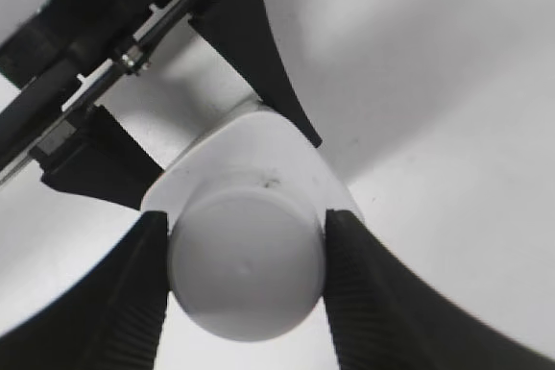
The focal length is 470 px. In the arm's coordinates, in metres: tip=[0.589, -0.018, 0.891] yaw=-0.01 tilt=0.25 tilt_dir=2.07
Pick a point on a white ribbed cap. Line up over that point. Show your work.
White ribbed cap: pixel (244, 264)
Where the gripper would land: (248, 246)
Error right in the picture ≈ 0.001 m
Error up in the picture ≈ 0.002 m
Picture right, in the arm's axes = (cos(yaw), sin(yaw)) = (cos(-0.01), sin(-0.01)) = (1.000, -0.010)
Picture up, in the arm's axes = (-sin(yaw), cos(yaw)) = (0.010, 1.000)
Move = error right · picture right + error up · picture up = 0.001 · (1.000, -0.010) + 0.002 · (0.010, 1.000) = (0.001, 0.002) m
Goal = tip + move = (0.589, -0.018) + (0.001, 0.002) = (0.590, -0.016) m
Distance to move = √(0.001² + 0.002²) = 0.002 m
Lined up to begin with (within 0.02 m)? 0.002 < 0.02, so yes
